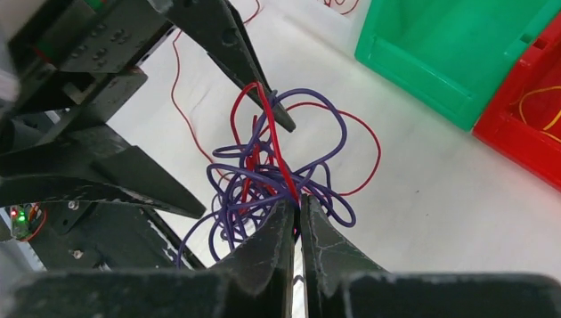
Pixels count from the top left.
Q1. Distance from camera to point (x=182, y=81): does it exceed 600 mm?
A1. Nope.

Q2. Which is nearest the camera out of point (x=78, y=210) and point (x=108, y=20)? Reply in plain English.
A2. Out of point (x=78, y=210) and point (x=108, y=20), closest to the camera is point (x=108, y=20).

Q3. How far away from the viewer does point (x=465, y=73) sit? Roughly is fine. Reply in plain English.
A3. From the viewpoint of this photo, point (x=465, y=73) is 330 mm away.

Q4. Of point (x=535, y=4) and point (x=8, y=159), which is a longer way from the camera? Reply in plain English.
A4. Comparing point (x=535, y=4) with point (x=8, y=159), the object at greater depth is point (x=535, y=4).

Q5. camera to point (x=308, y=187) distance pls
Roughly is fine. Reply in plain English.
A5. Relative to the camera, point (x=308, y=187) sits at a depth of 155 mm.

